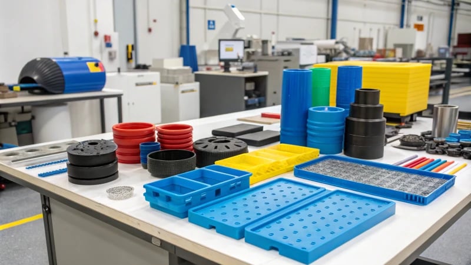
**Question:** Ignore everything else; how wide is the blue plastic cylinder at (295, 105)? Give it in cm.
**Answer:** roughly 9.9 centimeters

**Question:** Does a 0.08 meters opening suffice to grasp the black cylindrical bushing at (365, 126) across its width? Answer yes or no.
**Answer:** No.

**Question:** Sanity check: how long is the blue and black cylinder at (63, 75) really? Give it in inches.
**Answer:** It measures roughly 20.2 inches.

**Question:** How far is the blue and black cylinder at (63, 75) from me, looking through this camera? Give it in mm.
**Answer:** That's 3628 millimeters.

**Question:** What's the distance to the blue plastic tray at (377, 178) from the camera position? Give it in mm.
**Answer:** About 1805 millimeters from the camera.

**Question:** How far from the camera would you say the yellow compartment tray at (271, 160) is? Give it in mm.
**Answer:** 1899 millimeters.

